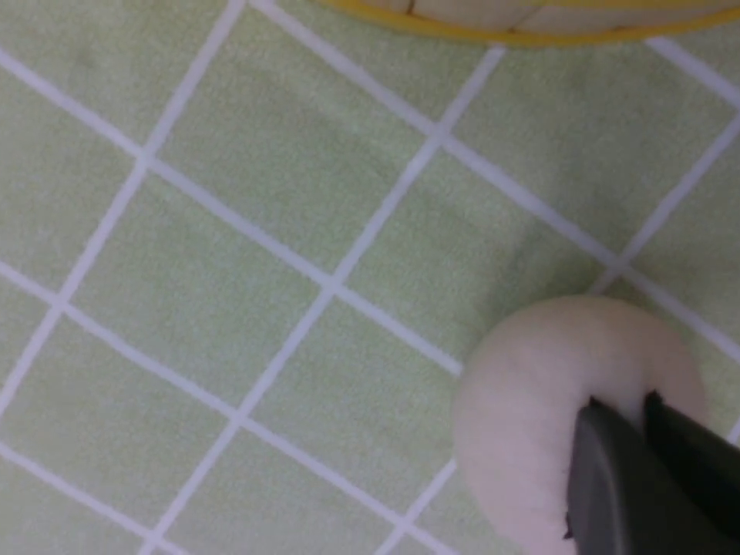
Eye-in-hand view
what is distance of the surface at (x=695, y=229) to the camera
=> 15.3 centimeters.
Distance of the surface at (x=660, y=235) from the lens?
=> Close to 15.3 centimeters.
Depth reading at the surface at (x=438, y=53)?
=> 14.4 centimeters.
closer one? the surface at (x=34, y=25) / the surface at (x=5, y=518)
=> That's the surface at (x=34, y=25).
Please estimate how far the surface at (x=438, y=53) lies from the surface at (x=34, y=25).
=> 8.2 centimeters or so.
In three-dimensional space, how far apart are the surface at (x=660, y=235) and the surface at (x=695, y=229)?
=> About 0.7 centimeters, straight-line.
